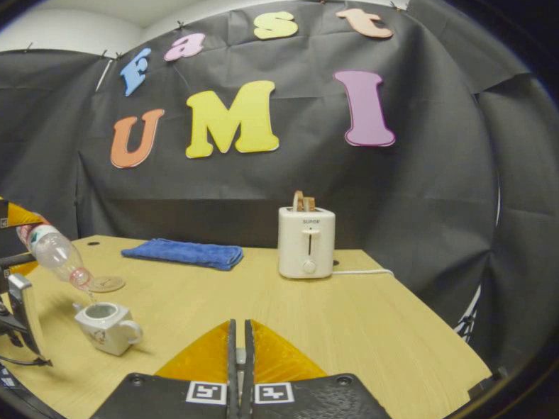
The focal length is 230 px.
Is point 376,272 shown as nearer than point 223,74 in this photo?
Yes

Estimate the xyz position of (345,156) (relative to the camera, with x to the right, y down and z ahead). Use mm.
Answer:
(200, -180, 645)

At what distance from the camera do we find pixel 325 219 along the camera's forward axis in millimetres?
472

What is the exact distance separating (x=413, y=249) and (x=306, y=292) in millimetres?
436

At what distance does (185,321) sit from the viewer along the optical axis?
282mm

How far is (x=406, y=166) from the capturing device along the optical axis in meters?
0.610

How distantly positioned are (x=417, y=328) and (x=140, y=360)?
1.250 ft

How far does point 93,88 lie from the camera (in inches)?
33.78

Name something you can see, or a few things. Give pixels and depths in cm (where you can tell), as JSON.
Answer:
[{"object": "tilted bottle", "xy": [57, 254]}, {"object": "wooden table", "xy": [356, 337], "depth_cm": 25.4}, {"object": "white toaster", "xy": [307, 242], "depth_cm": 47.5}, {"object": "lidless teapot", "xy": [104, 324], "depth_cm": 15.5}, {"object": "folded blue towel", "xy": [184, 252], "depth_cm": 58.4}]

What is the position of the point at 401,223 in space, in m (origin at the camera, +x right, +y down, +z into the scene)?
(0.388, 0.044, 0.638)

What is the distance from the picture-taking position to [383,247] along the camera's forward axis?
665 mm

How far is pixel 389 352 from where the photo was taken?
0.206 m

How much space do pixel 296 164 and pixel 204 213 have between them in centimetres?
36.4

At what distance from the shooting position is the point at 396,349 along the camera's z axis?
0.210 metres

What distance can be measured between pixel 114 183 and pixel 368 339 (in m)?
1.099

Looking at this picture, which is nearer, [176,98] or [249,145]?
[249,145]

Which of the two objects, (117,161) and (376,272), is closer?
(376,272)

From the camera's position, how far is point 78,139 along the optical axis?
828 millimetres
